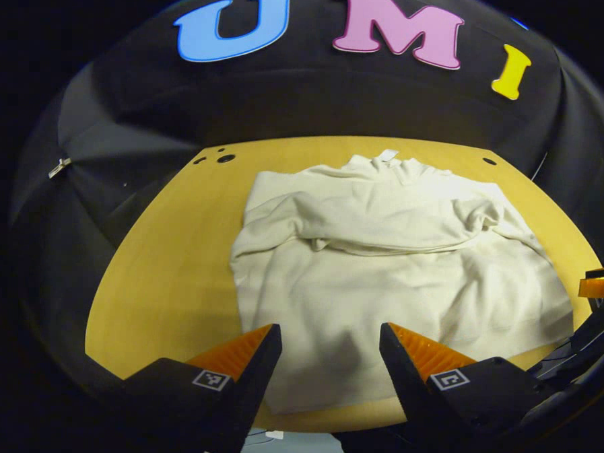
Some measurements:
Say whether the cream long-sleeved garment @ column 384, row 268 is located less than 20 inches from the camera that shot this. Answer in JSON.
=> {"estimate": true}
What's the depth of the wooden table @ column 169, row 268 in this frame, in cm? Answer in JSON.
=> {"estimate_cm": 27.7}
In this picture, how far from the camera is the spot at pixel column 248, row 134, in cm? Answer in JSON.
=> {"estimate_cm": 60.1}
